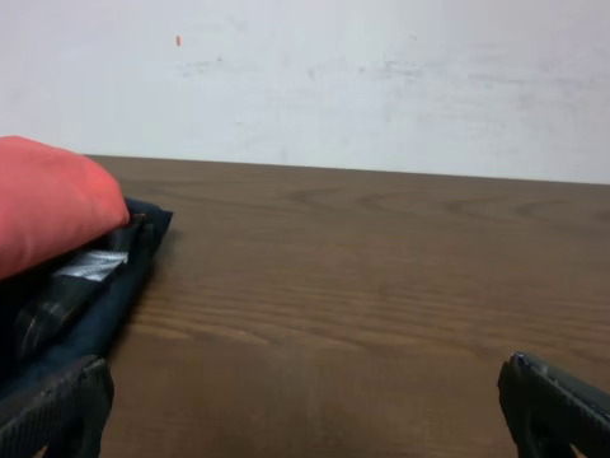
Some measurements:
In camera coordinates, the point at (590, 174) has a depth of 0.582 metres.
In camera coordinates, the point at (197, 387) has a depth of 0.284 metres.
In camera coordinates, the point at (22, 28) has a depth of 0.552 metres.
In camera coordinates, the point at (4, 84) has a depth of 0.594 metres.
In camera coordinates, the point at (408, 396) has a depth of 0.284 metres.
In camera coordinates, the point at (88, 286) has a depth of 0.281 metres.
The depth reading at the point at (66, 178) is 0.283 metres.
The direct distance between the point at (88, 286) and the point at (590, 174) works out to 0.643 metres.
